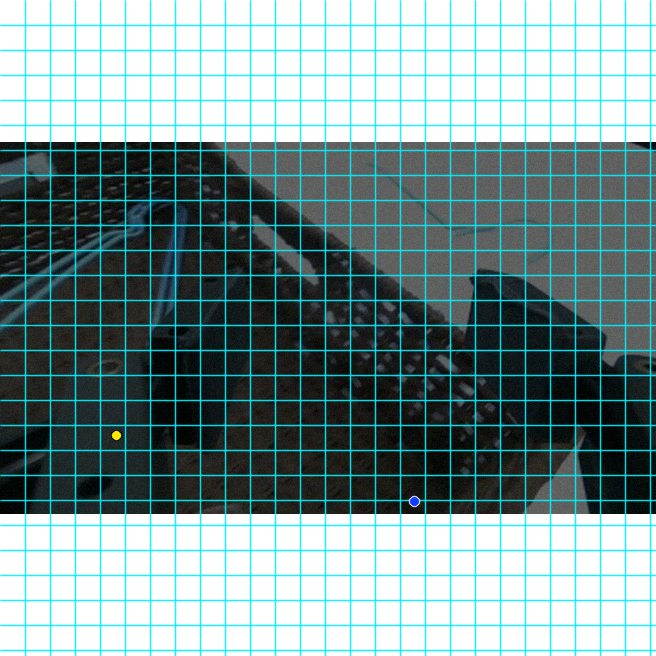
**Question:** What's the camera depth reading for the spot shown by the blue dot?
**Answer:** 22.6 cm

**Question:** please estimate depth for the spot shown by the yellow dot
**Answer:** 5.8 cm

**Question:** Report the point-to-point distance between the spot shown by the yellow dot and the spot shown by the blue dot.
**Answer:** 20.8 cm

